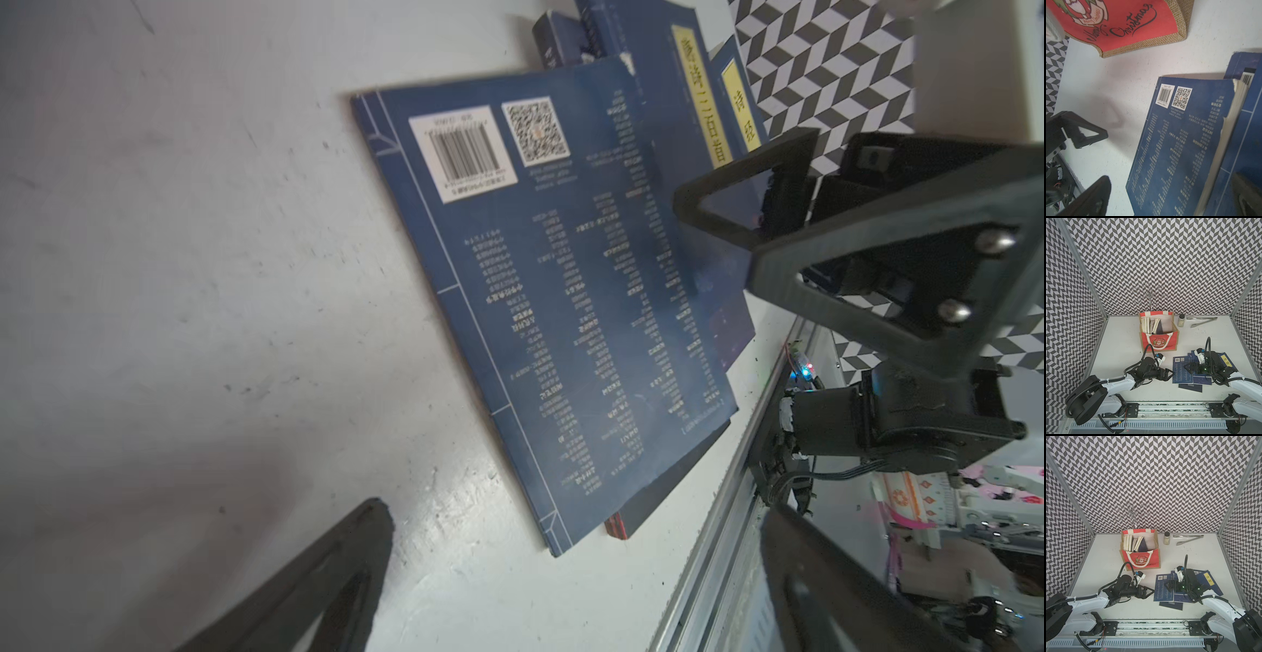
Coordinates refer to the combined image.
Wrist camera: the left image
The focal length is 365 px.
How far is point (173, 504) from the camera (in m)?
0.094
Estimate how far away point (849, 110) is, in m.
0.487
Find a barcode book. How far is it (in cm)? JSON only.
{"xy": [564, 316], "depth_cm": 17.0}
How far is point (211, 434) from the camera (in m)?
0.101
